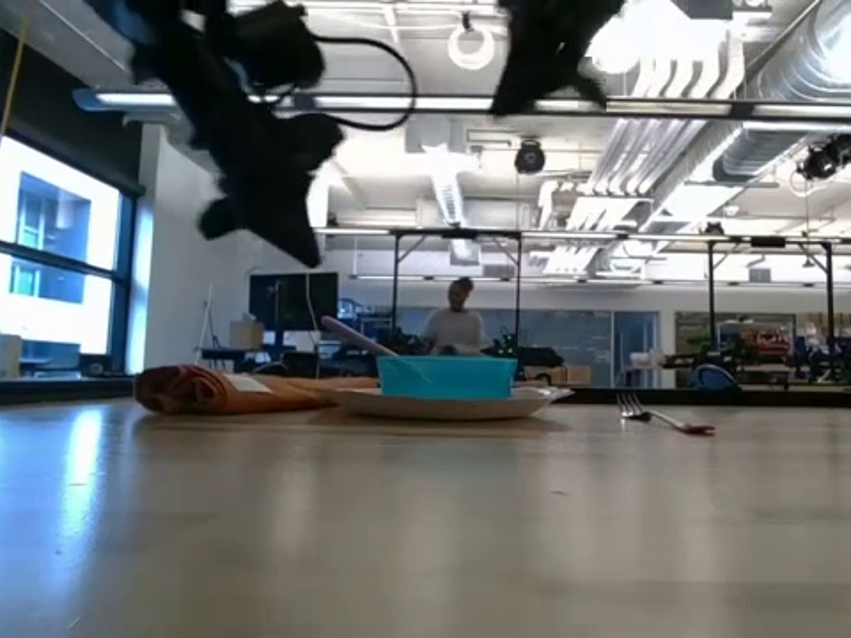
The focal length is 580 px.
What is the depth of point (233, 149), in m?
0.480
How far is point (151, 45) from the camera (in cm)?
46.6
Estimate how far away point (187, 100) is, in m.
0.474
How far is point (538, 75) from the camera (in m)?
0.512
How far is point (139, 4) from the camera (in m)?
0.447
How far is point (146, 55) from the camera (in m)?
0.463
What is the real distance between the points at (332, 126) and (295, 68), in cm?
10.4
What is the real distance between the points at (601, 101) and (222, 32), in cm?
35.4
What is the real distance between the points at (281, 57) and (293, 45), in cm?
1.6
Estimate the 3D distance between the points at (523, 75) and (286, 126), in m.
0.211
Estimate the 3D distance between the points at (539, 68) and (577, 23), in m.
0.049
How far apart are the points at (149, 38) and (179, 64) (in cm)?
4.9
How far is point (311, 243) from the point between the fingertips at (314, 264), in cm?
2.0
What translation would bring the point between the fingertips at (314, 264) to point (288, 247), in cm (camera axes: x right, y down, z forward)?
-2.1, -1.5, -1.0
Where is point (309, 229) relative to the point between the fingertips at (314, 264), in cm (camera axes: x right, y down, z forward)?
-0.2, -3.1, -1.0
